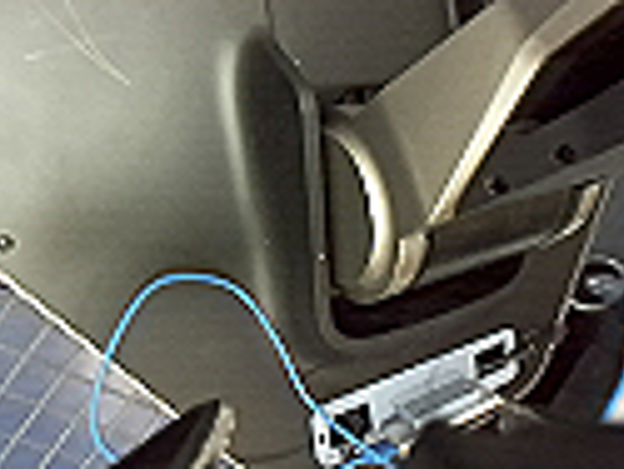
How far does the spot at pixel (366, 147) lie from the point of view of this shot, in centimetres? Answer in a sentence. It's 25.2 centimeters away.
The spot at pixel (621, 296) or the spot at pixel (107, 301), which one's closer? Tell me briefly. The spot at pixel (107, 301).
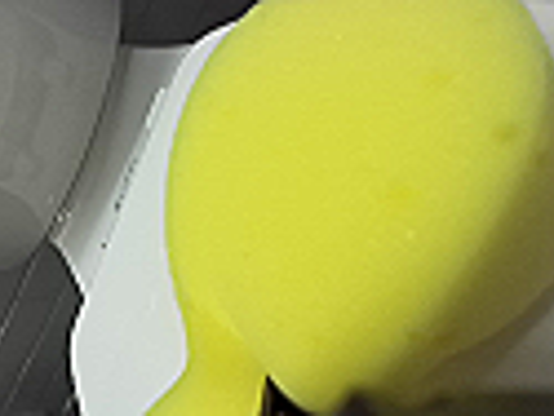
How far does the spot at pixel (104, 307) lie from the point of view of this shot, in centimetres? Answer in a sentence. It's 27.5 centimeters away.
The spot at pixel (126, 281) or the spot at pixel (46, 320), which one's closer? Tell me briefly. The spot at pixel (126, 281).
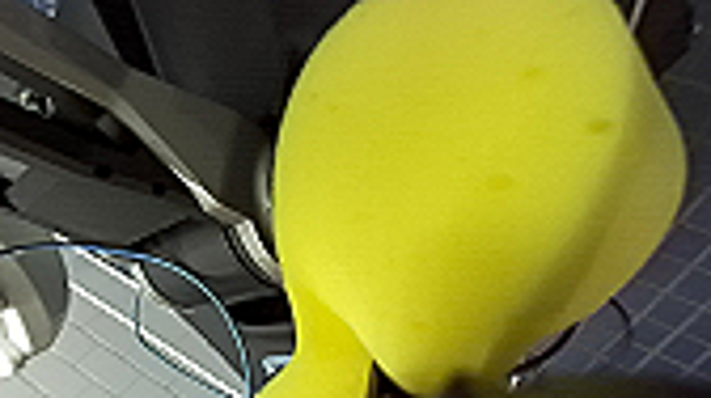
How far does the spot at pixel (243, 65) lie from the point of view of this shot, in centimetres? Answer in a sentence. It's 33.2 centimeters away.
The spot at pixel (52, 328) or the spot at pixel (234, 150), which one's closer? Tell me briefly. The spot at pixel (234, 150).
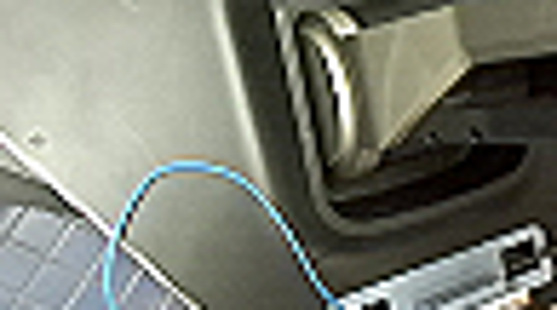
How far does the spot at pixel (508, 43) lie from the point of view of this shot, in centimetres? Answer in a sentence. It's 21.2 centimeters away.
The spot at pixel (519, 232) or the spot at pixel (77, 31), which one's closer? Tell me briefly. The spot at pixel (77, 31).
